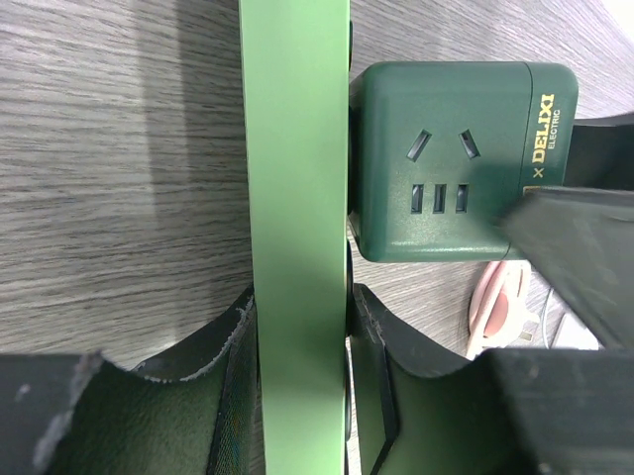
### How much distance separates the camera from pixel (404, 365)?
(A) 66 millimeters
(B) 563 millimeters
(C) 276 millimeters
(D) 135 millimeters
(A) 66 millimeters

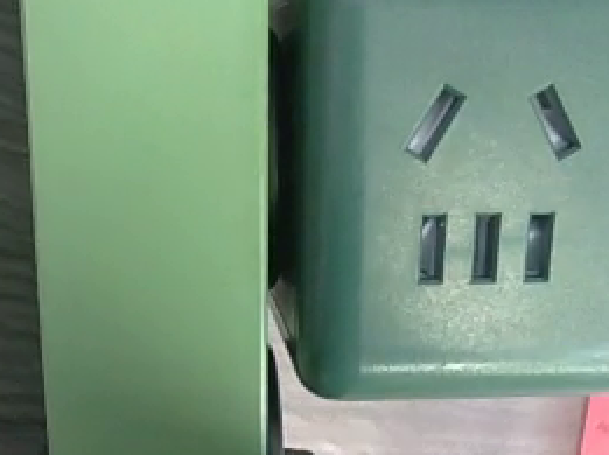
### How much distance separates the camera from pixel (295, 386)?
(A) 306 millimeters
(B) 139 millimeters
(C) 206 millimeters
(C) 206 millimeters

